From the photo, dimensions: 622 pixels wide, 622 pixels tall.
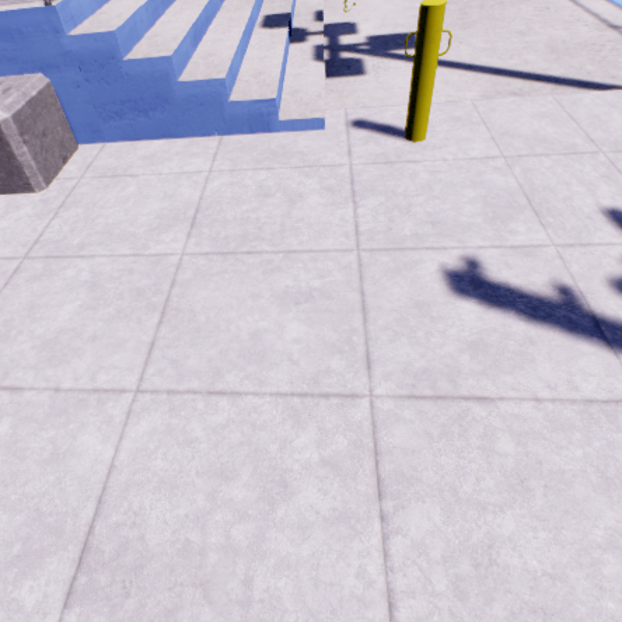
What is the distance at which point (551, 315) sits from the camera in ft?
9.68

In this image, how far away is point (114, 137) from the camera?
4786mm

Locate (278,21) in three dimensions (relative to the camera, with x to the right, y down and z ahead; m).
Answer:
(-0.50, -4.29, 6.33)

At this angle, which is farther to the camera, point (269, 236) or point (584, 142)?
point (584, 142)

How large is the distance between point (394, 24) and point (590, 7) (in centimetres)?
297

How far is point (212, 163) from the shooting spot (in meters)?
4.40

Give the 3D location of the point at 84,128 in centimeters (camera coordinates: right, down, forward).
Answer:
(-257, -208, 469)

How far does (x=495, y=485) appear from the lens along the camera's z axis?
2.27 meters

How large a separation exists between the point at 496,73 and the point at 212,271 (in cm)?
473

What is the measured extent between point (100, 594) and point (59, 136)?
4.33 m

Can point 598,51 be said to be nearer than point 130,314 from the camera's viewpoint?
No

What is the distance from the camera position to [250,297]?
123 inches

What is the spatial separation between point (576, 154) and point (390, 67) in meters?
2.99

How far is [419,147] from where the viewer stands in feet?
14.4

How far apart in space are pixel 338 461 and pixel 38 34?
475cm

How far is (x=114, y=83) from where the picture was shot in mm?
4330

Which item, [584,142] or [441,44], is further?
[441,44]

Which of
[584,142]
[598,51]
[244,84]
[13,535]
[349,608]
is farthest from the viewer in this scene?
[598,51]

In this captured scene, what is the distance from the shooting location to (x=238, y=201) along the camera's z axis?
392 centimetres

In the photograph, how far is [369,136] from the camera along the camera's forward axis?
4599mm

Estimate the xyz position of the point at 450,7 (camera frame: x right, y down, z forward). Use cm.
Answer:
(239, -530, 774)

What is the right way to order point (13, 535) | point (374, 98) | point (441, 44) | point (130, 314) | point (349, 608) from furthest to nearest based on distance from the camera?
point (441, 44)
point (374, 98)
point (130, 314)
point (13, 535)
point (349, 608)

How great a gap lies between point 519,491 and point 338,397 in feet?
3.08
